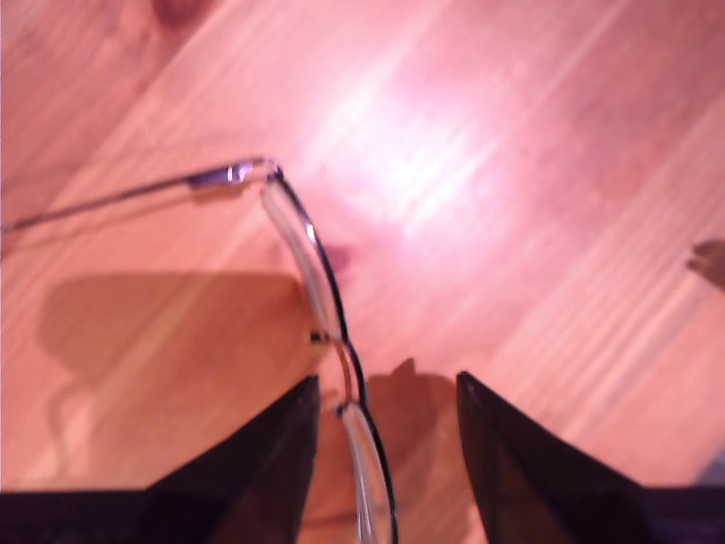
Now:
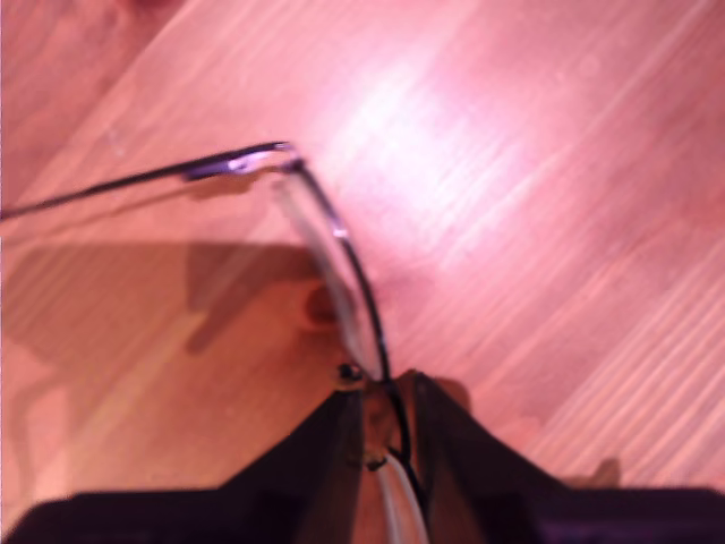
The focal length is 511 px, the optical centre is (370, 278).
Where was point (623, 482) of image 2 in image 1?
[556, 409]
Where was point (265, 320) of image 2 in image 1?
[266, 274]
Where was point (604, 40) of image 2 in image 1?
[531, 52]
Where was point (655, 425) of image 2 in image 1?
[581, 359]
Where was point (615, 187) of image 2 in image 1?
[543, 167]
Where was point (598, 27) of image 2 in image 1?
[526, 42]
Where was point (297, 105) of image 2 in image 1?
[290, 104]
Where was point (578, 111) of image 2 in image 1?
[512, 108]
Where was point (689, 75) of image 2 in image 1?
[599, 78]
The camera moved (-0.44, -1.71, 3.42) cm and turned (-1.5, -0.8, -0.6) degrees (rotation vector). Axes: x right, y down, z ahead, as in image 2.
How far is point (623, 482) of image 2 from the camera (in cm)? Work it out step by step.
Same point in image 1: (556, 409)
Lens distortion: small
Without the rotation = (556, 409) rotated by (1.5, 0.8, 0.6) degrees = (562, 397)
Shift in y = 397 - 482 = -85 px
Pixels from centre = 397 - 278 = 119 px
Depth = (focal length * move down - pixels from centre * move ahead) / shift = (511 * (-1.71) - 119 * 3.42) / (-85) = (-873.81 - 406.98) / (-85) = -1280.79 / (-85) = 15.1 cm
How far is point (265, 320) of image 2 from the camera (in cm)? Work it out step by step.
Same point in image 1: (266, 274)
Lens distortion: small
Without the rotation = (266, 274) rotated by (1.5, 0.8, 0.6) degrees = (273, 260)
Shift in y = 260 - 320 = -60 px
Pixels from centre = 260 - 278 = -18 px
Depth = (focal length * move down - pixels from centre * move ahead) / shift = (511 * (-1.71) - (-18) * 3.42) / (-60) = (-873.81 - (-61.56)) / (-60) = -812.25 / (-60) = 13.5 cm
